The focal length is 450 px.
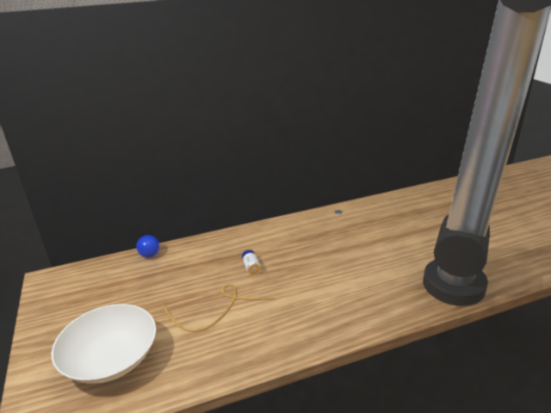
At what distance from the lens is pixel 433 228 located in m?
1.21

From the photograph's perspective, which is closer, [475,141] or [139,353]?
[475,141]

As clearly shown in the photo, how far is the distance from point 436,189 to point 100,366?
104.7 centimetres

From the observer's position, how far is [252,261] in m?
1.06

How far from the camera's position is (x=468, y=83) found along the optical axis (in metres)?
1.71

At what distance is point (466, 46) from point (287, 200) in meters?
0.85

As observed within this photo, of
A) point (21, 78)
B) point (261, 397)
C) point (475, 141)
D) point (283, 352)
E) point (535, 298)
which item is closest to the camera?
point (475, 141)

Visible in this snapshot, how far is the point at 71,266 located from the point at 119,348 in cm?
33.9

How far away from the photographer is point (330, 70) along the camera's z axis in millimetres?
1491

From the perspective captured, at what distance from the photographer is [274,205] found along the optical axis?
1662 mm

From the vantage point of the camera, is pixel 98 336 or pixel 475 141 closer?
pixel 475 141

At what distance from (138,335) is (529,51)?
85.8cm

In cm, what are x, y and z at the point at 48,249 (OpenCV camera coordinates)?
(-71.9, 13.5, 144.0)

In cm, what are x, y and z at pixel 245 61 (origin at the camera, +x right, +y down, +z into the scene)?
(-9.0, -44.0, 138.0)

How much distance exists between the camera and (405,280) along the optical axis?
1036mm

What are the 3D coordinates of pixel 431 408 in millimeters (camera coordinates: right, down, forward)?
(577, 745, 1678)

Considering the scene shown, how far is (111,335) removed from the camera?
2.989ft

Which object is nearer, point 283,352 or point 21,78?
point 283,352

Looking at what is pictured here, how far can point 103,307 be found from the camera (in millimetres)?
918

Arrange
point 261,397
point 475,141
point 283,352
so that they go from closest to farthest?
1. point 475,141
2. point 283,352
3. point 261,397

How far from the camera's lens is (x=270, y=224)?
4.142ft

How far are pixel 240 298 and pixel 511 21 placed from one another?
72.1 centimetres

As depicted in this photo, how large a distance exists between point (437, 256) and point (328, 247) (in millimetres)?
301
